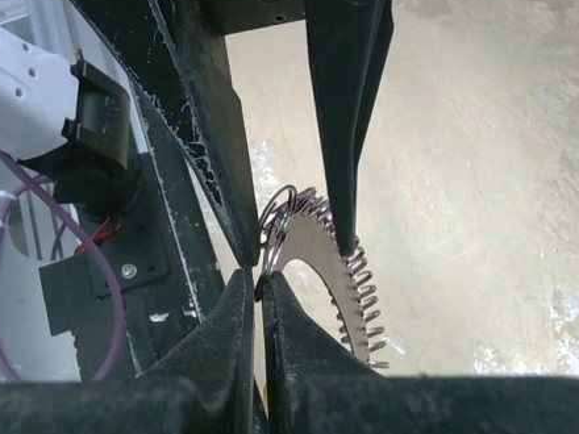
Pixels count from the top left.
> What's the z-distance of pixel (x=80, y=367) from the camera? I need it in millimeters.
Roughly 431 mm
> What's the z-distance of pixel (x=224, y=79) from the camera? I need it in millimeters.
Roughly 154 mm
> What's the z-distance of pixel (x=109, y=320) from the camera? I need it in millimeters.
Roughly 444 mm
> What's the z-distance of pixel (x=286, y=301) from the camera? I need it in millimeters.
Roughly 108 mm
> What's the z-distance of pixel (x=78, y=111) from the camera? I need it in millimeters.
Roughly 355 mm
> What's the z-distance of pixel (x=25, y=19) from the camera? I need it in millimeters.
Roughly 574 mm
